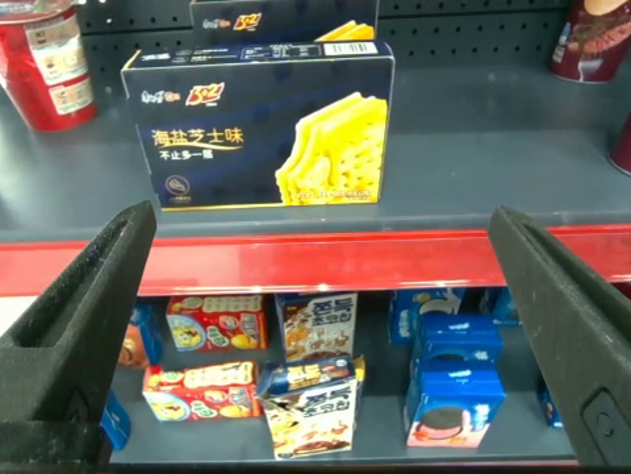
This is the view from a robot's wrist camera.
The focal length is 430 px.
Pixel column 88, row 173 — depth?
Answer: 36.0 cm.
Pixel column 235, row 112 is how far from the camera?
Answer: 26.3 cm.
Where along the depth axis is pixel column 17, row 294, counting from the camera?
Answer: 32.4 cm.
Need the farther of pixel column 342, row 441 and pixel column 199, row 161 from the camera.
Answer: Pixel column 342, row 441.
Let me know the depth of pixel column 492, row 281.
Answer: 31.4 cm.
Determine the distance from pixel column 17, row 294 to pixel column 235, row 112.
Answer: 22.9 cm.
